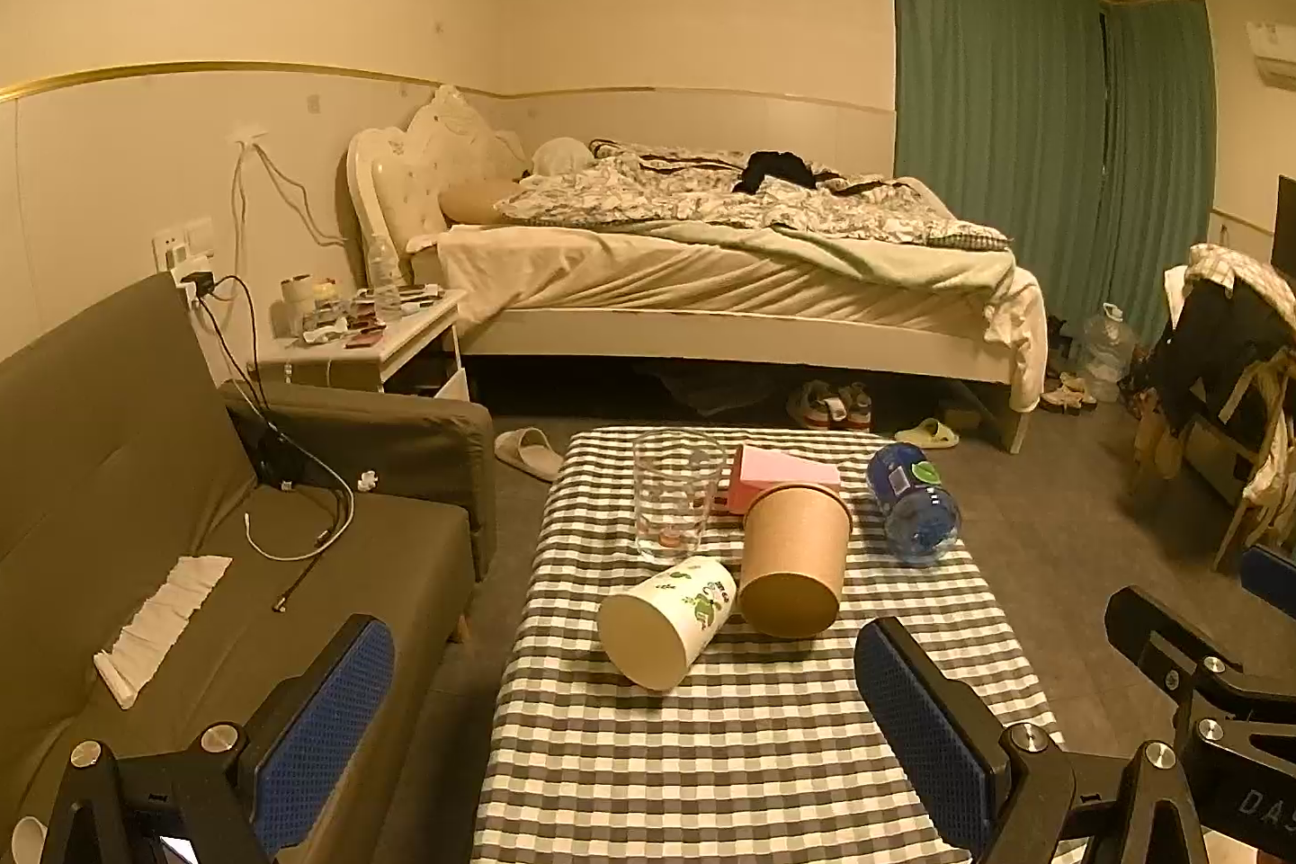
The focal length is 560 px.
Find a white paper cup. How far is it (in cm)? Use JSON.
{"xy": [656, 627], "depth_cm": 32.7}
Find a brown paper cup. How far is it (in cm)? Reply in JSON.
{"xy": [797, 526], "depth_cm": 37.7}
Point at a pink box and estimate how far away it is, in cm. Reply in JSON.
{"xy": [757, 468], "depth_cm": 47.3}
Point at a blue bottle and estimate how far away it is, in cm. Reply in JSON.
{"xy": [922, 513], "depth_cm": 42.5}
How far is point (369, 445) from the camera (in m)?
0.873
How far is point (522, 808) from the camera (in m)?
0.273
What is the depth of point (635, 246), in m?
1.421
